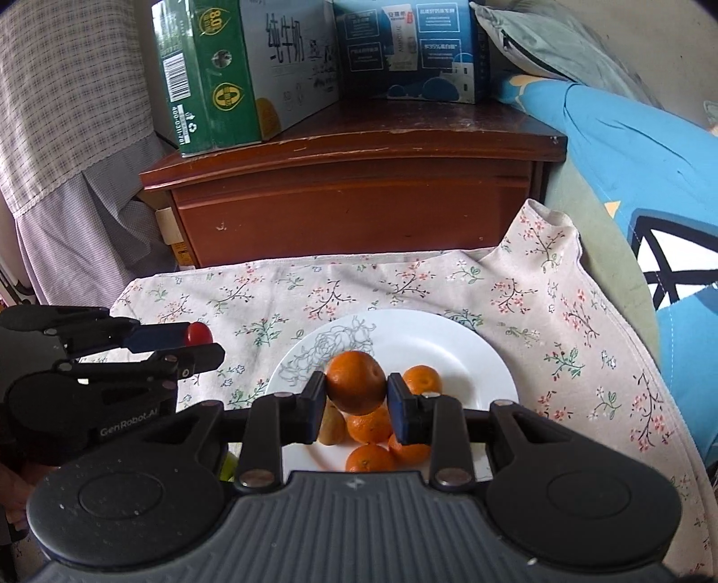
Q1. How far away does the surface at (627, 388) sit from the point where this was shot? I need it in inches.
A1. 6.9

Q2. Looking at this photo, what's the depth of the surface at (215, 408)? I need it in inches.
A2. 3.3

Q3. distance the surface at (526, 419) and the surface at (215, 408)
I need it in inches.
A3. 3.3

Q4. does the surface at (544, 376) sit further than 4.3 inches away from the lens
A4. yes

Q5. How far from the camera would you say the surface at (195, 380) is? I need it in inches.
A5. 11.9

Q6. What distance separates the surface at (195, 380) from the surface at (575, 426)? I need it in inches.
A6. 13.9

